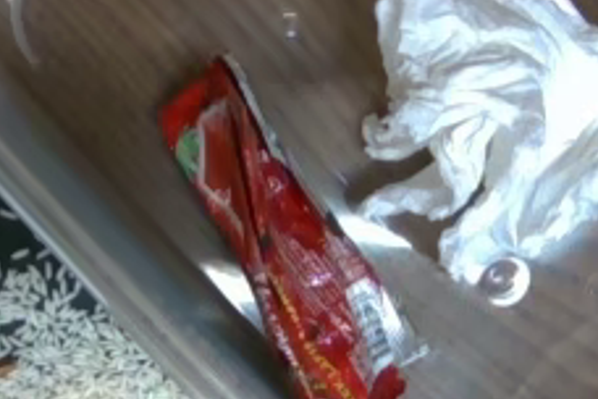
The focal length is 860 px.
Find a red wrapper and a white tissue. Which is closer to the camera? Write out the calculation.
Red wrapper: pixel (337, 326), depth ~ 29.0 cm
White tissue: pixel (541, 114), depth ~ 24.6 cm
Depths: 24.6 < 29.0
Closer: white tissue
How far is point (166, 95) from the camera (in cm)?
29.8
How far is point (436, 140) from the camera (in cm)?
24.7
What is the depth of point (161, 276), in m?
0.274
